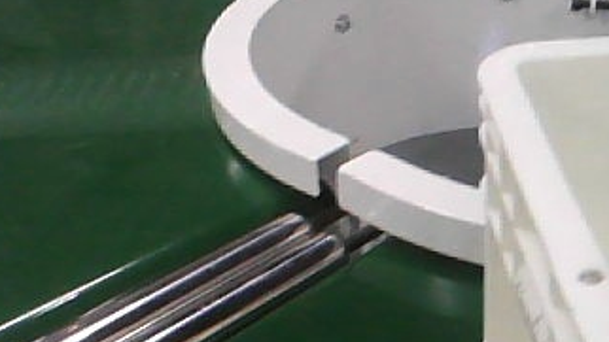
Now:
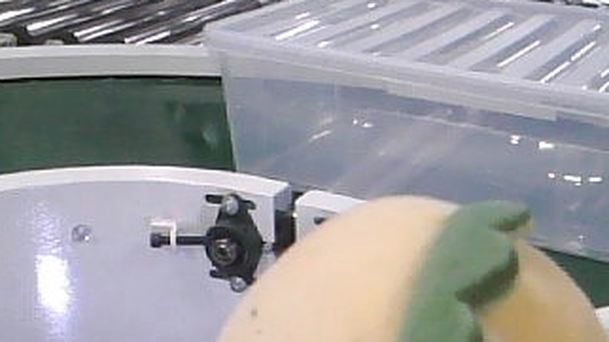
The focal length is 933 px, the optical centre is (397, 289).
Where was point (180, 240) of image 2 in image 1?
[599, 5]
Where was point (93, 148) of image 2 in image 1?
out of view
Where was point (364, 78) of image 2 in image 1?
out of view
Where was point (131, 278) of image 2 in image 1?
[546, 40]
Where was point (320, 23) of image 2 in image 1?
out of view
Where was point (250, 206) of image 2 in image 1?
out of view
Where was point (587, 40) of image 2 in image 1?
out of view
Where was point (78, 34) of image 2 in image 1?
out of view
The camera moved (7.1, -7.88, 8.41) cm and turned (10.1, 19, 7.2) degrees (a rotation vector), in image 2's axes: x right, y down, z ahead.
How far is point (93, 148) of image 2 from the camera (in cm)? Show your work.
Match in image 1: out of view, so can't triangulate
Estimated depth ≈ 118.5 cm
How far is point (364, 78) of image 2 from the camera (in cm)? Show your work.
Match in image 1: out of view, so can't triangulate
Estimated depth ≈ 97.6 cm
